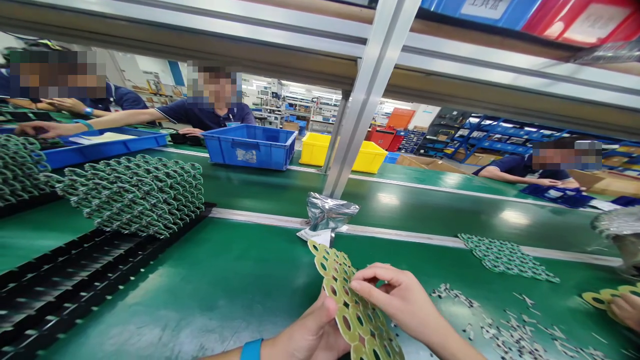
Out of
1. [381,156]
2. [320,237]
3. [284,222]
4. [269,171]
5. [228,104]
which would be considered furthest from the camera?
[228,104]

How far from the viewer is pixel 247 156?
694mm

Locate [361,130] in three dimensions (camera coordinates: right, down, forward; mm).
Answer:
(62, -113, 252)

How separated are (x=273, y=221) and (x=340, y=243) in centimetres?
19.2

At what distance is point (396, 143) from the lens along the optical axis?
5134 mm

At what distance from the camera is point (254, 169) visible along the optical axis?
29.79 inches

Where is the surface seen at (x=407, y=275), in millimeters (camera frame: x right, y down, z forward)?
(107, 155, 198)

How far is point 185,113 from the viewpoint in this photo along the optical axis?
95.9 centimetres

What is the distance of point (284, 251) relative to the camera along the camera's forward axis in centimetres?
33.2

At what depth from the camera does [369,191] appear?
84.88 inches

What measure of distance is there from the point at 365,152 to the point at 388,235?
0.548 metres

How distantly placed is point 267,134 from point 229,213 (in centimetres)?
83.5

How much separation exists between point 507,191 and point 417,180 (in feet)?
2.437

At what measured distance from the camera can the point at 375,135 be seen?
15.221 feet

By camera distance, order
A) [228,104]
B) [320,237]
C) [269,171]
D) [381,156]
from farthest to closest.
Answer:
[228,104] > [381,156] > [269,171] > [320,237]

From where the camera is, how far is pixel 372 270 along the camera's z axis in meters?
0.215

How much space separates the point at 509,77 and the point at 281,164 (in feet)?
2.275

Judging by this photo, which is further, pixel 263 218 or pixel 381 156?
pixel 381 156

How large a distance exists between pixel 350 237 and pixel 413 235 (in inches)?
8.50

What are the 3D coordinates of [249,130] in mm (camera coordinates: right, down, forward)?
(-470, -449, 1010)

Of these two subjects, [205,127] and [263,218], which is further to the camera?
[205,127]

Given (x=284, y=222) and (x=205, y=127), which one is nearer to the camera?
(x=284, y=222)

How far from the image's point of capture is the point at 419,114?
4668mm
